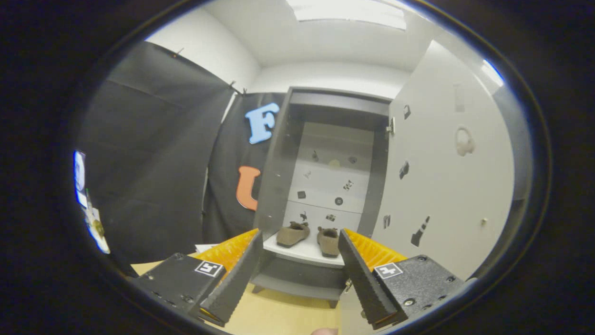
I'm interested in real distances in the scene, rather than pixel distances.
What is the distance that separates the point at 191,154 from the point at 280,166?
0.759 metres

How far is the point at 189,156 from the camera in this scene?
2.848 ft

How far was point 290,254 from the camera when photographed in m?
0.424

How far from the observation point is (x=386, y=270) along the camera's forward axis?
0.193 ft

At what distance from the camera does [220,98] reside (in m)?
1.052

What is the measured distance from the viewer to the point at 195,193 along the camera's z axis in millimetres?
924

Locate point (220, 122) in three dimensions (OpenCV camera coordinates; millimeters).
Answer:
(-636, -432, 1111)

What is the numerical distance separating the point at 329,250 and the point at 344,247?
0.401 meters

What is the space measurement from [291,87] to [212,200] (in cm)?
97.4

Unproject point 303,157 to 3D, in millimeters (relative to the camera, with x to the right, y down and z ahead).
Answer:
(28, -56, 733)

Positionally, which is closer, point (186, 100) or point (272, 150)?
point (272, 150)

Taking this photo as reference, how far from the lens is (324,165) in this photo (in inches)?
27.70

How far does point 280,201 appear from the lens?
62.5 centimetres

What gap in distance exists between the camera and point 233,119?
111.4 centimetres

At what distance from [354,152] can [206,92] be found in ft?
3.802

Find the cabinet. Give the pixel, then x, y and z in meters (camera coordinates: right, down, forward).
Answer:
(277,169), at (-0.072, 0.007, 0.555)

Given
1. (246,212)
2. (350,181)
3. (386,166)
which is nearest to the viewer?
(386,166)

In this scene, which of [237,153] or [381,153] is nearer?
[381,153]
